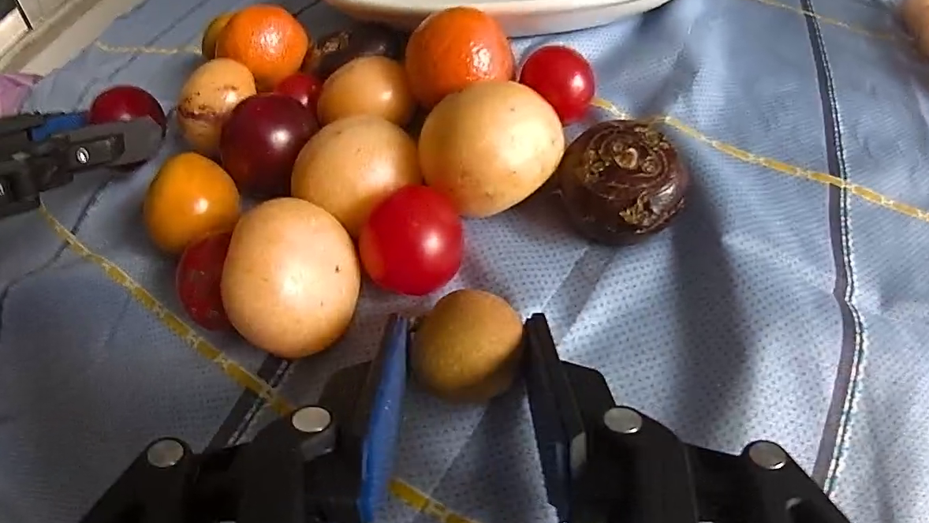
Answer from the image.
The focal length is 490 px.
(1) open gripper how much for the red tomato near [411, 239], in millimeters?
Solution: Approx. 31 millimeters
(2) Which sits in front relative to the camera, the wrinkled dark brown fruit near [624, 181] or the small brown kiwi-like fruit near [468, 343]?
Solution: The small brown kiwi-like fruit
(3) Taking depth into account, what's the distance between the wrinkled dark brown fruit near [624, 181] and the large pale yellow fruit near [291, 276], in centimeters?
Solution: Approx. 10 centimeters
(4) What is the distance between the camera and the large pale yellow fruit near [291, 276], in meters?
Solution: Approx. 0.12 meters
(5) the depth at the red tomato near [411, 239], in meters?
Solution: Approx. 0.13 meters
